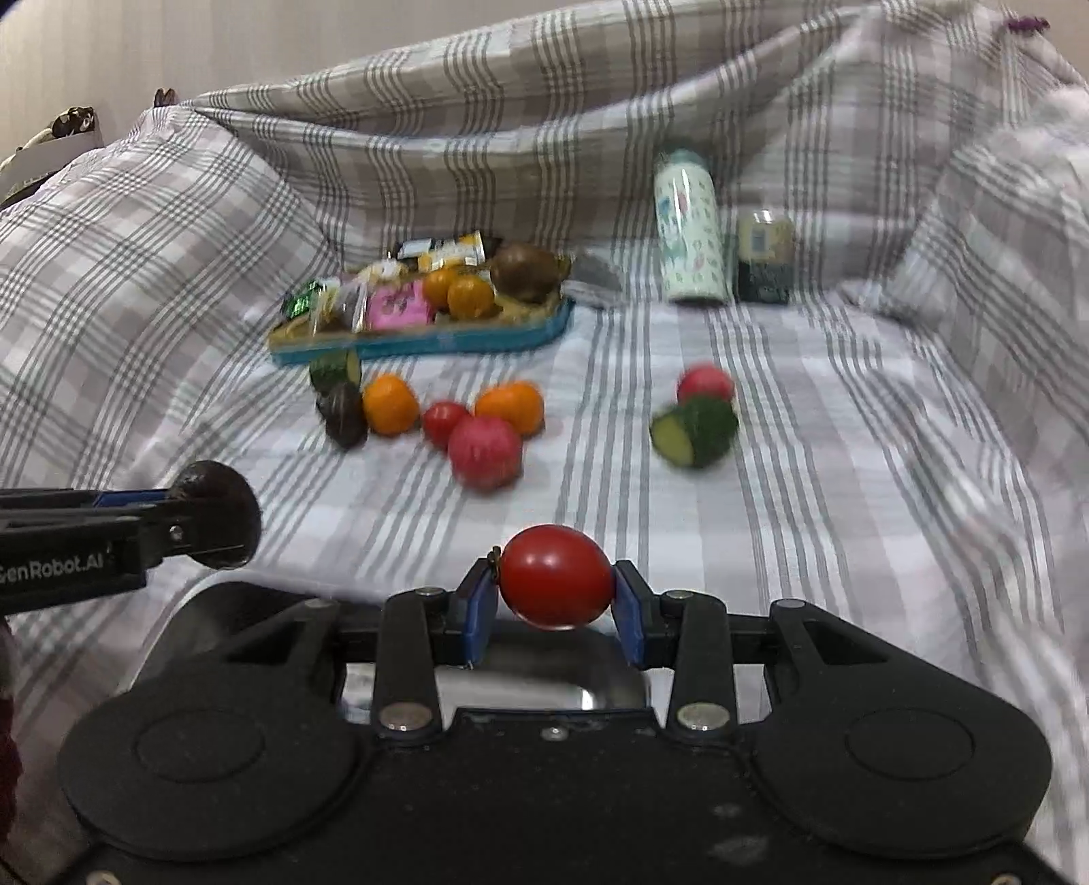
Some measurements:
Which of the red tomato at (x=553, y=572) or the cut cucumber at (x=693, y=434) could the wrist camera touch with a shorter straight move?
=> the red tomato
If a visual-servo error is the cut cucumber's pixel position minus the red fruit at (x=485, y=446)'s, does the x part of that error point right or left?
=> right
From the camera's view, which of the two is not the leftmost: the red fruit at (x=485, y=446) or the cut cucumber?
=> the cut cucumber
